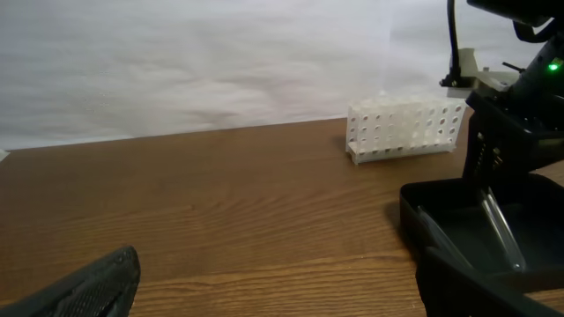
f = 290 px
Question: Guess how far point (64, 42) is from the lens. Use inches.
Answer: 20.1

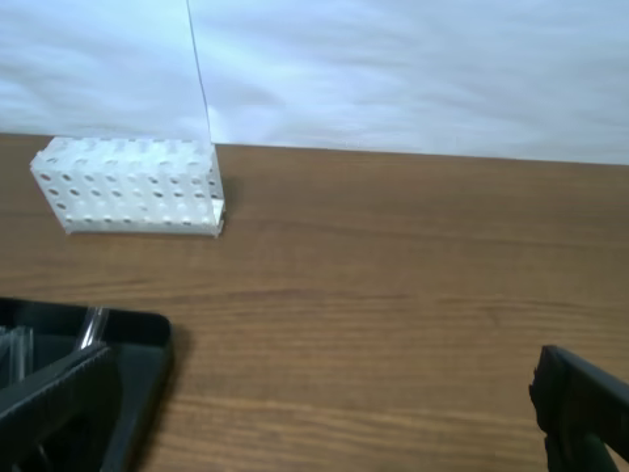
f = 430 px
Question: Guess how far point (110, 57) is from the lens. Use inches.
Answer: 21.9

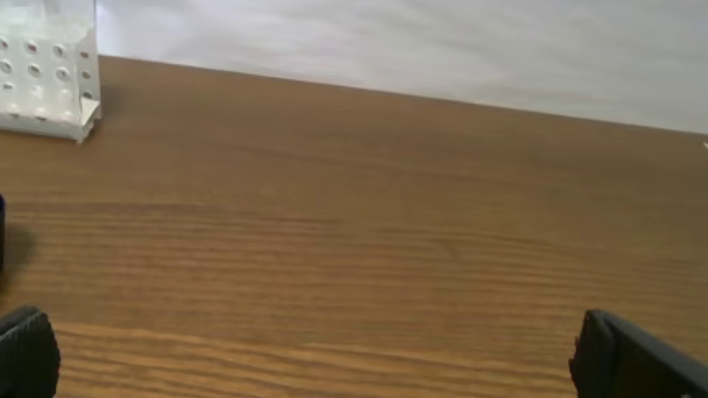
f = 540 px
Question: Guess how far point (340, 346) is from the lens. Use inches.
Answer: 12.4

